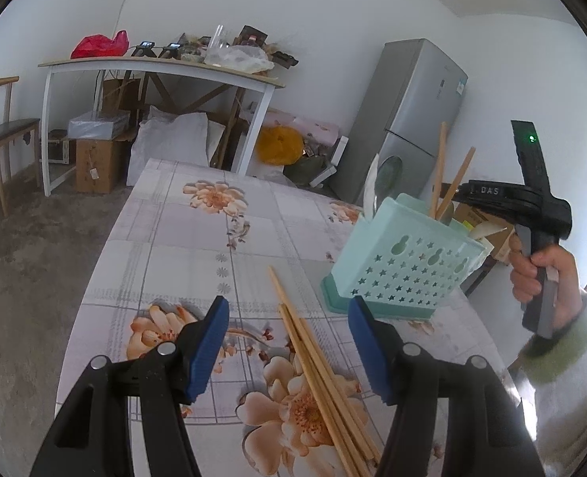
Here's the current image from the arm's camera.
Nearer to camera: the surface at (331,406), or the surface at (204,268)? surface at (331,406)
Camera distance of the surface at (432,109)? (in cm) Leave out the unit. 149.2
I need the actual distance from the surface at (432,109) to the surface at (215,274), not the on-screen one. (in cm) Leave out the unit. 201.0
